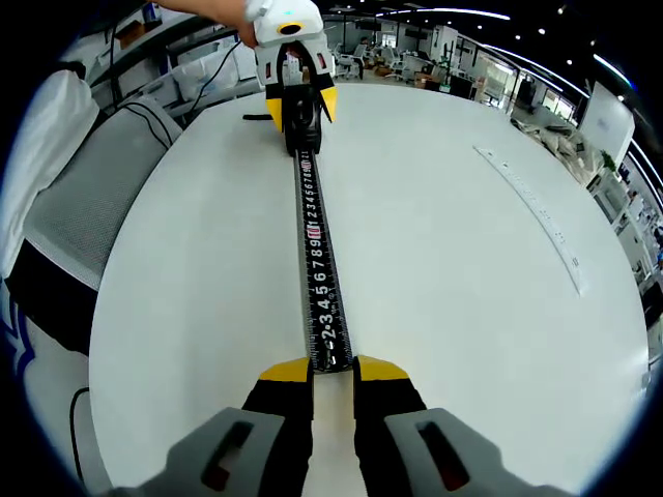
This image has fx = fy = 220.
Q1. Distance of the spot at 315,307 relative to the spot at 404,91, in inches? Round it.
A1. 27 in.

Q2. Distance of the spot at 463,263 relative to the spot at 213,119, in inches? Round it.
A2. 22 in.

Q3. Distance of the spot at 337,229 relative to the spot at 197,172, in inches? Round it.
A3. 9 in.

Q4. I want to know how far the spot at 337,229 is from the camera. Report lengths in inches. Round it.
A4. 7 in.

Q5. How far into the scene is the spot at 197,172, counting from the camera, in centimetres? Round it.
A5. 25 cm.

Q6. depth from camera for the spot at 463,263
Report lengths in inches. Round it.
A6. 7 in.

